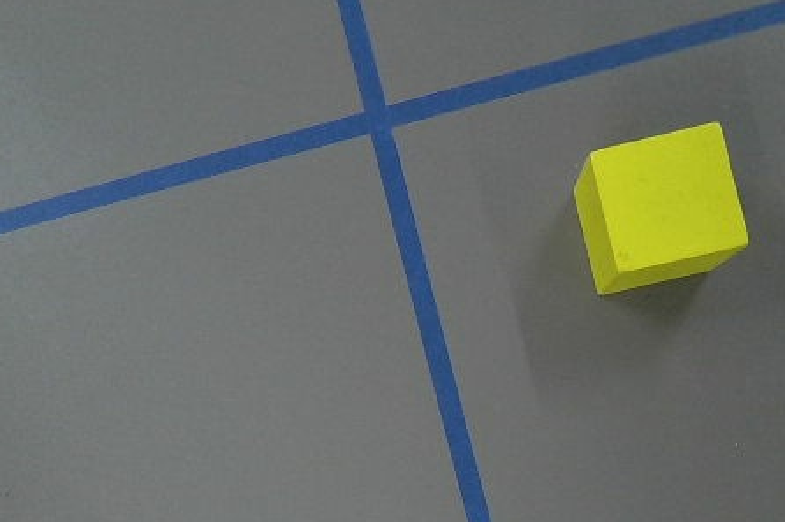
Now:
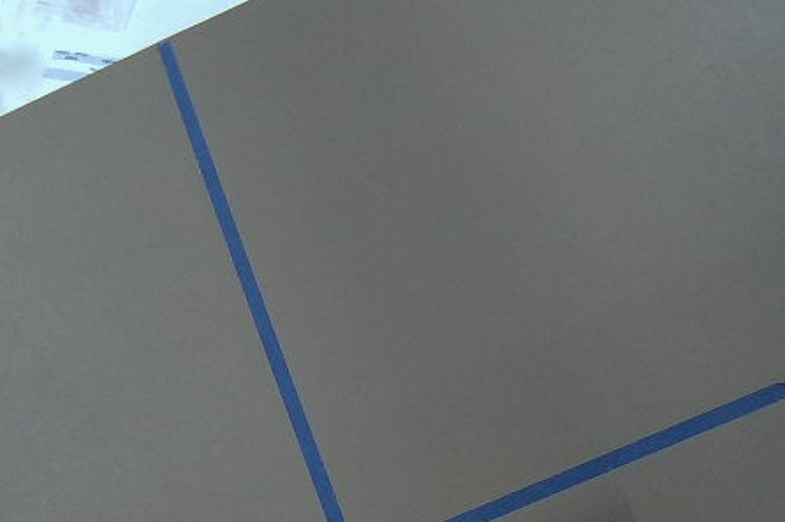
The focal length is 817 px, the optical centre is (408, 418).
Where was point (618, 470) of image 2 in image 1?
[739, 36]
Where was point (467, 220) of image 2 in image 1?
out of view
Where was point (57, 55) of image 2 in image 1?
out of view
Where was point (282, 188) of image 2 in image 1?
out of view
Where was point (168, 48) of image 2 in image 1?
out of view
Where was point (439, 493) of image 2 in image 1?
[503, 36]
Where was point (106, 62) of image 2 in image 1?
out of view
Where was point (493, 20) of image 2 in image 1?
out of view
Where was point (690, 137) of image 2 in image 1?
out of view
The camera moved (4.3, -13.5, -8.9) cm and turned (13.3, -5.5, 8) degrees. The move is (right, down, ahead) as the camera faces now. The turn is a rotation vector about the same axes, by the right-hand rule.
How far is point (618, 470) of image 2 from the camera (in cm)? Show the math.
Same point in image 1: (739, 36)
Lens distortion: small
Without the rotation = (739, 36) rotated by (-13.3, 5.5, -8) degrees = (760, 193)
Shift in y = 193 − 470 = -277 px
Pixels from centre = 193 − 418 = -225 px
Depth = (focal length × move down − pixels from centre × move ahead) / shift = (817 × (-13.5) − (-225) × (-8.9)) / (-277) = (-11029.5 − 2002.5) / (-277) = -13032 / (-277) = 47.0 cm
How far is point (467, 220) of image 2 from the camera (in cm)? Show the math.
Same point in image 1: out of view, so can't triangulate
Depth ≈ 51.6 cm
